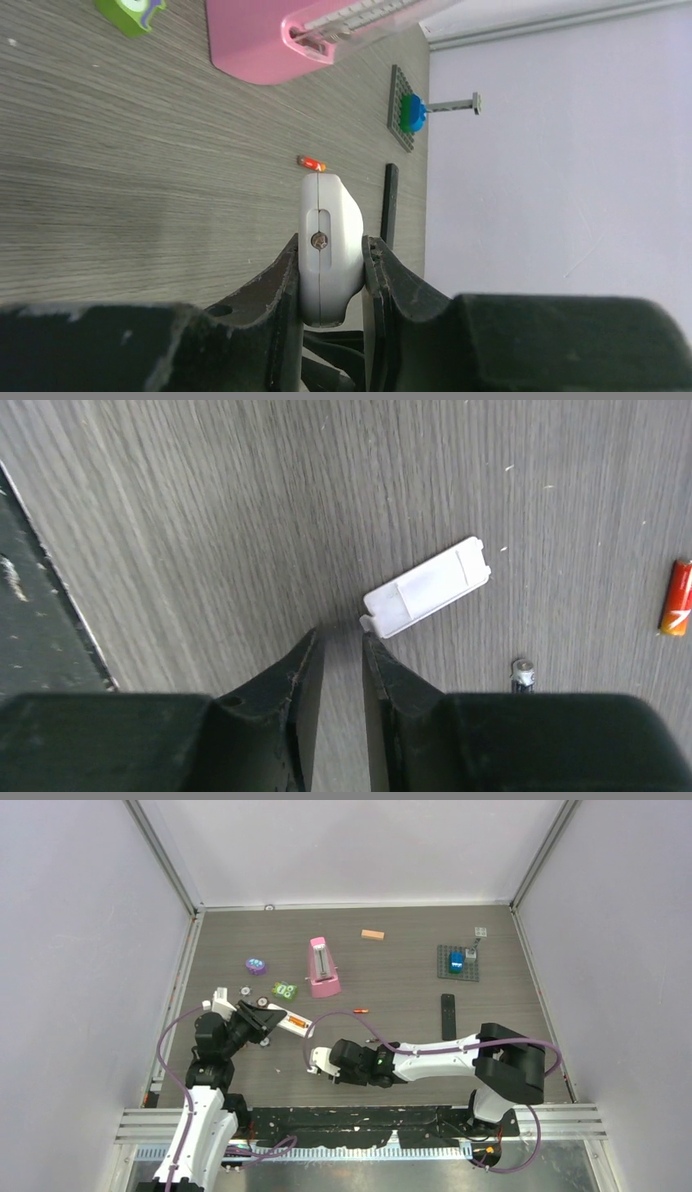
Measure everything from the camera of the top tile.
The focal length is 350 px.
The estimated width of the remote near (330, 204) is 2.0 cm.
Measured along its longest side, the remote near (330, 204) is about 4.8 cm.
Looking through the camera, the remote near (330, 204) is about 11.2 cm away.
